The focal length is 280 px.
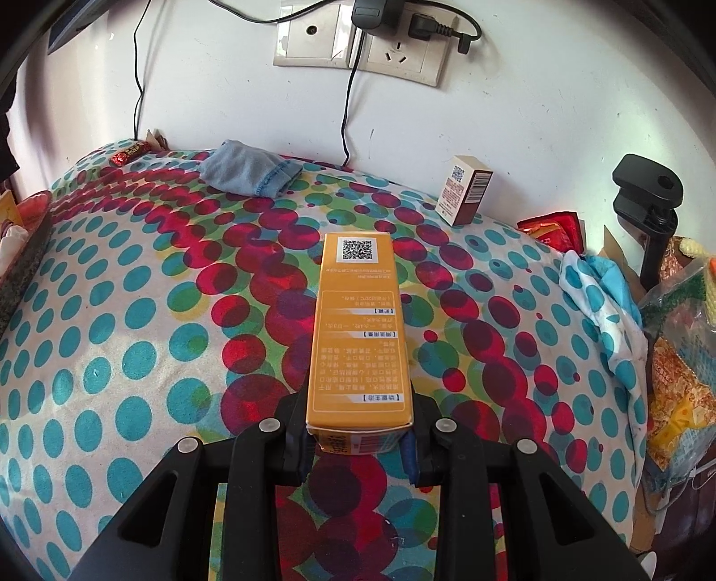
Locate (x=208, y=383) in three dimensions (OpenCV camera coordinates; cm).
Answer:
(-7.3, 3.9, 11.8)

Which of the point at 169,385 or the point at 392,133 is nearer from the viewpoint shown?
the point at 169,385

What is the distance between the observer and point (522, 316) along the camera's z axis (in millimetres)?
179

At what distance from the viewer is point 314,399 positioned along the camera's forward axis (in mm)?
76

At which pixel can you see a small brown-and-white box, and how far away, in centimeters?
[466, 190], 20.7 centimeters

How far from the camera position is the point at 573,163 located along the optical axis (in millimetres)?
191

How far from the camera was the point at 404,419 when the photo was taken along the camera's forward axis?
0.073 meters

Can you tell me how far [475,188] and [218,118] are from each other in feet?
1.037

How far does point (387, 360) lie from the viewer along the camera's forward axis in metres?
0.083

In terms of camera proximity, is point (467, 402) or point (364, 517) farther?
point (467, 402)

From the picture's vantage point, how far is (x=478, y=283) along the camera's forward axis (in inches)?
7.59

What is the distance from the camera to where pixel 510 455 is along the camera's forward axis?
0.064m

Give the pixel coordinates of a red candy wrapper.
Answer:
(130, 152)

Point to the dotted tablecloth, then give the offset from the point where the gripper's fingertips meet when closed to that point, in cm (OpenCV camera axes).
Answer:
(134, 313), offset (-14.1, -3.0, 0.2)

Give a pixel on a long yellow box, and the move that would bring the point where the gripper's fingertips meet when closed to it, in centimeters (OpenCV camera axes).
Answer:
(358, 335), offset (-0.1, -2.6, -4.1)

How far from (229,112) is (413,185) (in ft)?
0.801

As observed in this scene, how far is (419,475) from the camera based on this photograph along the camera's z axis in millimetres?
64

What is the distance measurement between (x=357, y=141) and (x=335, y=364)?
0.844 ft

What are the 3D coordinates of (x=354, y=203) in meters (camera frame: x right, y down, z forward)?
(-0.003, -0.090, 0.236)

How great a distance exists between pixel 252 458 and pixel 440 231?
0.223m

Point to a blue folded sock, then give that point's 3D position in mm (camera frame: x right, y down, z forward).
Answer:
[246,170], at (-98, -118, 209)

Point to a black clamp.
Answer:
(649, 197)

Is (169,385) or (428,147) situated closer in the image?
(169,385)
